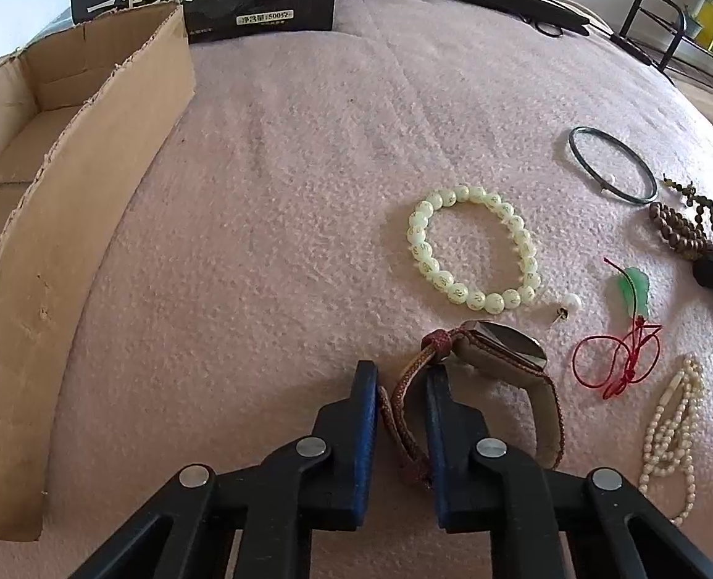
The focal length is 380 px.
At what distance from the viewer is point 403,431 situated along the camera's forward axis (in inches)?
4.18

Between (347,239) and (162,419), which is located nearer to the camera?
(162,419)

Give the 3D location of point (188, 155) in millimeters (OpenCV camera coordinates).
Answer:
(-88, -67, 175)

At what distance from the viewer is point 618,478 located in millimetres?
58

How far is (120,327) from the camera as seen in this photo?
0.13 meters

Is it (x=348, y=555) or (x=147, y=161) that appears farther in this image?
(x=147, y=161)

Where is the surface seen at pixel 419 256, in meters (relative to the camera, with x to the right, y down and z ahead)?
(0.025, -0.013, 0.148)

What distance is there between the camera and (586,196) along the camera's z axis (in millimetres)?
176

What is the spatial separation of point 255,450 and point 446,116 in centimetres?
19.5

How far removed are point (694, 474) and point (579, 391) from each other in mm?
80

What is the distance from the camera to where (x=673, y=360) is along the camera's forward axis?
5.14 inches

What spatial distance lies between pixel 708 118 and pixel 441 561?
1.98 metres

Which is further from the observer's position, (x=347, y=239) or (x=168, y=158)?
(x=168, y=158)

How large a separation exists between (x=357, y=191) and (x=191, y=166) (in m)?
0.09

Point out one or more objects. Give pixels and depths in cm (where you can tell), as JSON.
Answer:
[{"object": "watch", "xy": [499, 349], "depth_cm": 11.2}, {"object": "white bead necklace", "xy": [672, 432]}, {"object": "pink blanket", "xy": [305, 185], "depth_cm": 16.6}, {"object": "cardboard box", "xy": [27, 234]}, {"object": "loose pearl", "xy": [575, 300], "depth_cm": 13.7}, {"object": "pale bead bracelet", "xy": [471, 247]}]

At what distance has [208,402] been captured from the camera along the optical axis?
118 millimetres

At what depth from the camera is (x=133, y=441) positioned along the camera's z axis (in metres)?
0.11

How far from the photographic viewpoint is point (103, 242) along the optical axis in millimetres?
137
